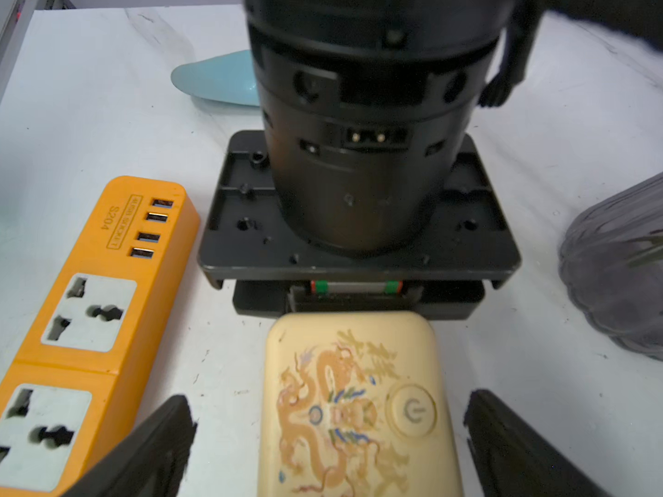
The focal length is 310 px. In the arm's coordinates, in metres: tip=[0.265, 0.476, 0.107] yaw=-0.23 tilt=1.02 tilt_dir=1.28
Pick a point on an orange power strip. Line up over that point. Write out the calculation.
Orange power strip: at (61, 412)
Spot straight below the gripper: (330, 412)
Error right in the image ≈ -0.110 m
Error up in the image ≈ 0.001 m
Image right, in the arm's axes = (cos(yaw), sin(yaw)) = (cos(-0.23), sin(-0.23)) = (0.974, -0.228)
Image up, in the arm's axes = (-sin(yaw), cos(yaw)) = (0.228, 0.974)
Move = error right × image right + error up × image up = -0.110 × (0.974, -0.228) + 0.001 × (0.228, 0.974) = (-0.107, 0.026) m
New position = tip + move = (0.265, 0.476) + (-0.107, 0.026) = (0.158, 0.502) m
Distance to move = √((-0.107)² + 0.026²) = 0.110 m
Already lined up (within 0.02 m)? 0.110 ≥ 0.02, so no
